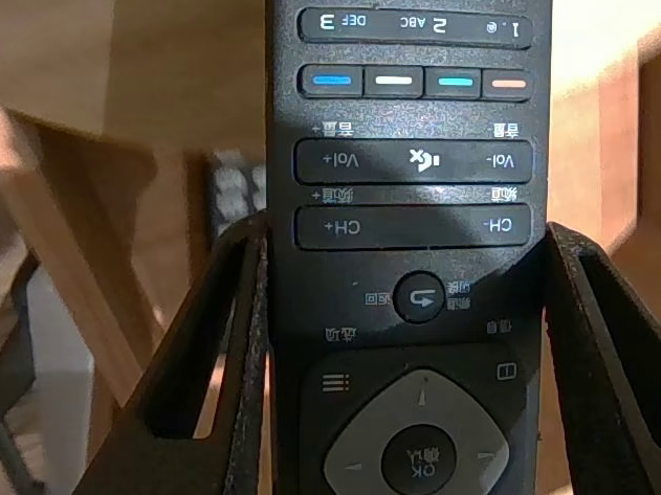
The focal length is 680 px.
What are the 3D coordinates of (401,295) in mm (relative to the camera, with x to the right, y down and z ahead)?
(10, 7, 99)

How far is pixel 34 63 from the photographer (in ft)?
0.54

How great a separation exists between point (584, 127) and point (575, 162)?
18 millimetres

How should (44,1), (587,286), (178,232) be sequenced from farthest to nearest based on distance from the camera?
(178,232) > (44,1) > (587,286)

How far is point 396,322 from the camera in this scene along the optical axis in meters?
0.10

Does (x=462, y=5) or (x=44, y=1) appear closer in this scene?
(x=462, y=5)

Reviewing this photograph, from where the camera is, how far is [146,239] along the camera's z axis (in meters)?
0.29

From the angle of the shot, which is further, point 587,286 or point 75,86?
point 75,86

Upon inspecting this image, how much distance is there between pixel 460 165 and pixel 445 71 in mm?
14

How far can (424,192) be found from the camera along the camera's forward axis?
0.10m

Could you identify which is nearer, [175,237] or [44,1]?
[44,1]

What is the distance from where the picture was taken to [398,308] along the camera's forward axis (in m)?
0.10

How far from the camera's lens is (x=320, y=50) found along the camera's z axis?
3.80 inches

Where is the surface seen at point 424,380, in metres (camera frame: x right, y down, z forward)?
(0.014, 0.019, 0.100)

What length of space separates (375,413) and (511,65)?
0.180 ft

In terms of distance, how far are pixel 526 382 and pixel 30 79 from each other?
0.13 m

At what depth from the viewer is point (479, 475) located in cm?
10.2

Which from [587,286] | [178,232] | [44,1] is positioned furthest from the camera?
[178,232]

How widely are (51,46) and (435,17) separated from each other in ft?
0.35

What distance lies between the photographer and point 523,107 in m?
0.10

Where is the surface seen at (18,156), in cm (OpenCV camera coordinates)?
(-9.4, -2.8, 20.9)

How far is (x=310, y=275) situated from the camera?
0.10m

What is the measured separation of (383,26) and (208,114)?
9.0cm
